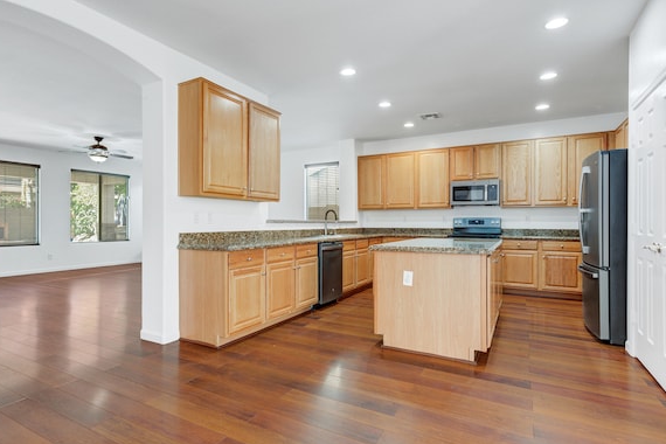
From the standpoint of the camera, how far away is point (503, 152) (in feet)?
19.1

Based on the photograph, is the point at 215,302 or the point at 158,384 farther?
the point at 215,302

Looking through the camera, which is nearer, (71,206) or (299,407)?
(299,407)

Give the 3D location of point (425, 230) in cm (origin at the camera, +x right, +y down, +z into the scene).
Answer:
(161, 16, 647)

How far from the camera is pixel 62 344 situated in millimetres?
3116

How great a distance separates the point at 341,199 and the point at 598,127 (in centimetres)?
407

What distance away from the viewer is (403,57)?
3539 millimetres

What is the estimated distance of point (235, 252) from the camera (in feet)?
10.4

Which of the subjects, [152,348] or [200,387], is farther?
[152,348]

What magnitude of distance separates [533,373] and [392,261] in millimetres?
1280

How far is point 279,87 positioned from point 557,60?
2824 millimetres

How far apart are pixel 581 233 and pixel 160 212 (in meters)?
4.06

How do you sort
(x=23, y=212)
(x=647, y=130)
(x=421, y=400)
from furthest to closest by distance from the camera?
(x=23, y=212), (x=647, y=130), (x=421, y=400)

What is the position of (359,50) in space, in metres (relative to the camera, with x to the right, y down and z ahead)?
(0.23, -1.55, 3.37)

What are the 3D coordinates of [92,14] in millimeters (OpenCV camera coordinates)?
(-1764, -1520, 2658)

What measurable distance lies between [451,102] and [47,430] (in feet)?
16.3

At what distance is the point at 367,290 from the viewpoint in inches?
227

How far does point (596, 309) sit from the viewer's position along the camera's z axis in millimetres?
3377

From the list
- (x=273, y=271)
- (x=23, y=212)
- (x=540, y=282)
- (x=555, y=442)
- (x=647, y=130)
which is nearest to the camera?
(x=555, y=442)

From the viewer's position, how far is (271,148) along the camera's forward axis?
13.6 feet

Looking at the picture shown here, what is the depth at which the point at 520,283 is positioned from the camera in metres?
5.41

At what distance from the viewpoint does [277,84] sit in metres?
4.14

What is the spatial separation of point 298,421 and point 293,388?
0.40 meters
